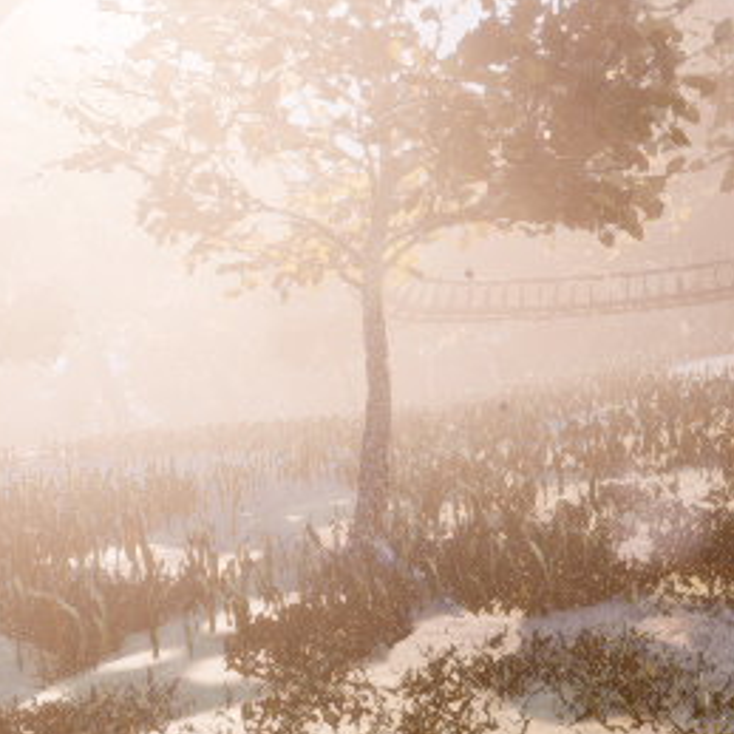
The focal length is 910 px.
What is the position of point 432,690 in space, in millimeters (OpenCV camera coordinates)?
(781, 3518, 9825)

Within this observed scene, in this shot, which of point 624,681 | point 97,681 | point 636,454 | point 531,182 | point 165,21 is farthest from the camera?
point 636,454

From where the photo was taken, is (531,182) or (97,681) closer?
(97,681)

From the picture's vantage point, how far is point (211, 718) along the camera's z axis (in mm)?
10621

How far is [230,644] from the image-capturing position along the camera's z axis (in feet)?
43.5

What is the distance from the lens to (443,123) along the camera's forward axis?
13506 millimetres

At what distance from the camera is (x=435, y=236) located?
861 inches

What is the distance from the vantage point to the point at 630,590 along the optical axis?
11512mm

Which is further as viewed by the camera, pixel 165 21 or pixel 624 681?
pixel 165 21

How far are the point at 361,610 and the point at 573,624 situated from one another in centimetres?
336

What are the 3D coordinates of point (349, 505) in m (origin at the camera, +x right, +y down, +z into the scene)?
(-0.22, 3.41, 22.46)

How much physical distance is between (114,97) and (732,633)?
2101 inches

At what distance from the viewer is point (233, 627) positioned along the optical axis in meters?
14.0

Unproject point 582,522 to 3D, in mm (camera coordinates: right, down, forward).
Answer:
(4305, 3056, 17227)

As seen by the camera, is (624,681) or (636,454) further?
(636,454)

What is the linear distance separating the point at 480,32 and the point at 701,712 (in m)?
10.1

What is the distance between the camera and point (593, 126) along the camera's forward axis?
13268 mm

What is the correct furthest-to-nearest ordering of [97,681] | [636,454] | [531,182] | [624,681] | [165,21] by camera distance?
[636,454]
[165,21]
[531,182]
[97,681]
[624,681]

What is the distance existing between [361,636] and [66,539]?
35.5ft

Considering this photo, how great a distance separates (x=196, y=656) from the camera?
512 inches

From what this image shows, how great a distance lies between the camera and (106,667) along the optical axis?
520 inches

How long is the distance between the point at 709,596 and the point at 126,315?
59993 mm

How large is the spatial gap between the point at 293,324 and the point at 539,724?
156 ft
